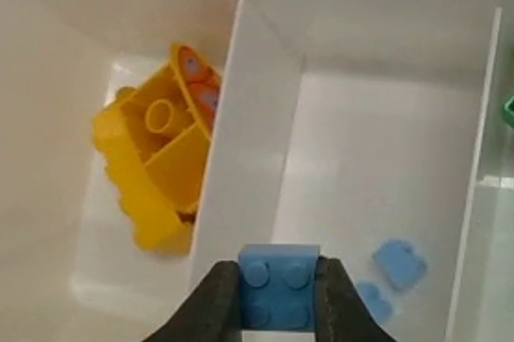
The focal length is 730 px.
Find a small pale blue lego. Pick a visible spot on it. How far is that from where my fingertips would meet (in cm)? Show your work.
Where the fingertips would meet: at (281, 277), depth ≈ 14.9 cm
Small pale blue lego: at (276, 270), depth ≈ 14.0 cm
Ahead = object depth − fingertip depth = 14.0 − 14.9 = -0.9 cm
Right of the fingertips ≈ -0.1 cm
Down from the fingertips ≈ -0.2 cm
Distance = √(ahead² + right² + down²) = √((-0.9)² + (-0.1)² + (-0.2)²) = 0.9 cm
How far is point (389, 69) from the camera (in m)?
0.288
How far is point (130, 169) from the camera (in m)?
0.288
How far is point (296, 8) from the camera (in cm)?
25.0
